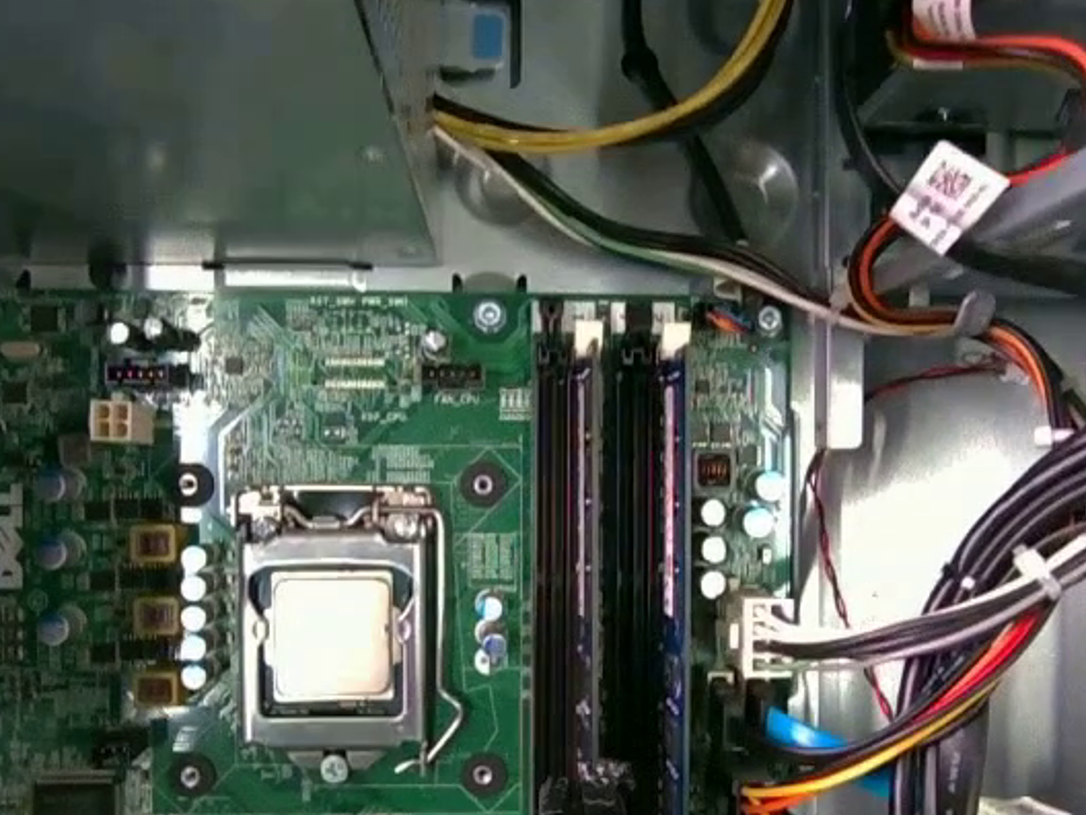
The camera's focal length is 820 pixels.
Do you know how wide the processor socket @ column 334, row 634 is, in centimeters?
4.8

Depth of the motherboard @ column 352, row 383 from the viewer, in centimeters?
20.8

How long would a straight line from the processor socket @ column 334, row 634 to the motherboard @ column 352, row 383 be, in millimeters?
63

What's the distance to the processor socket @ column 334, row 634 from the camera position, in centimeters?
20.3

